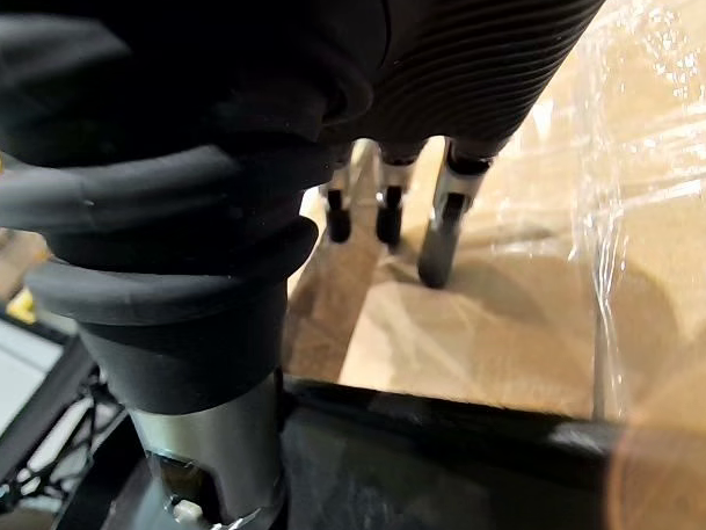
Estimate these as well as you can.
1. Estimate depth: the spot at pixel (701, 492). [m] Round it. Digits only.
0.07
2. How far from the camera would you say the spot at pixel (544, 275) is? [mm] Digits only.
119
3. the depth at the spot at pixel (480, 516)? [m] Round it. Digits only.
0.08
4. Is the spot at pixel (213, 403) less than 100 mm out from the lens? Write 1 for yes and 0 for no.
1
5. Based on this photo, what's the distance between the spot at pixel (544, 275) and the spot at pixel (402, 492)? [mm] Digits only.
80
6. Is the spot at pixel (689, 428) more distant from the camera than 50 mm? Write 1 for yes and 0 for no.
1
